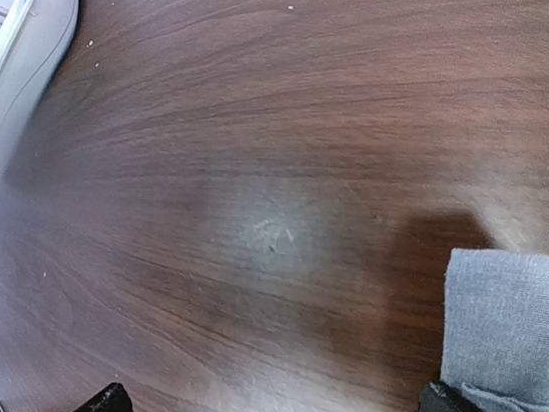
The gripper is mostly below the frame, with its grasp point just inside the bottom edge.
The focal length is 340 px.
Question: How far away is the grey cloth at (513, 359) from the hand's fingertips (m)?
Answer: 0.070 m

